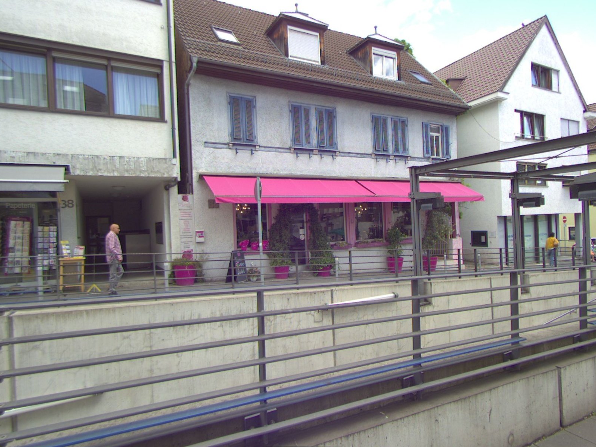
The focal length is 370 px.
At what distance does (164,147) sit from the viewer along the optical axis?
11.1 m

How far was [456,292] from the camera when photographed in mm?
6800

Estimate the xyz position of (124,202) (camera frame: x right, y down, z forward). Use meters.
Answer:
(-8.55, -1.01, 18.06)

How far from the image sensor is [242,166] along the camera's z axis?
12.3 meters

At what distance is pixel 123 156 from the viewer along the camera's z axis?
381 inches

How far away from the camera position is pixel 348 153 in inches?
568

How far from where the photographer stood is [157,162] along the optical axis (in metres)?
10.1

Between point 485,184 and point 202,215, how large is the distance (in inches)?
599

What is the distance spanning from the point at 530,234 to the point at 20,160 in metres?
23.3

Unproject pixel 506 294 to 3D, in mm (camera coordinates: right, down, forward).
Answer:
(4239, 1381, 7444)

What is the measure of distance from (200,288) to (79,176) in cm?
439

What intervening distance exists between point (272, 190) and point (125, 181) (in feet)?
15.5

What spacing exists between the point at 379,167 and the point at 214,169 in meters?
6.99

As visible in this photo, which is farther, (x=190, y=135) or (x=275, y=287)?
(x=190, y=135)

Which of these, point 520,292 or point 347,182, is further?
point 347,182

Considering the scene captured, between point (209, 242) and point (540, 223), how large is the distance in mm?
19480

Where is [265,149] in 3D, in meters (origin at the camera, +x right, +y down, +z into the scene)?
(-1.13, -2.46, 12.75)

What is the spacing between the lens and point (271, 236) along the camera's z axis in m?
12.7

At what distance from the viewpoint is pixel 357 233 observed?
17671 millimetres

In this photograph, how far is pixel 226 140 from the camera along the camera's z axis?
12.1 metres

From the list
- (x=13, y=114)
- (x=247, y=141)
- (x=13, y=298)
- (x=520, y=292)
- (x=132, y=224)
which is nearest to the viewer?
(x=520, y=292)

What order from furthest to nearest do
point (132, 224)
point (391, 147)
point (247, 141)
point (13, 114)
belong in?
point (132, 224), point (391, 147), point (247, 141), point (13, 114)

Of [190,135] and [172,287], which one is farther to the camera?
[190,135]
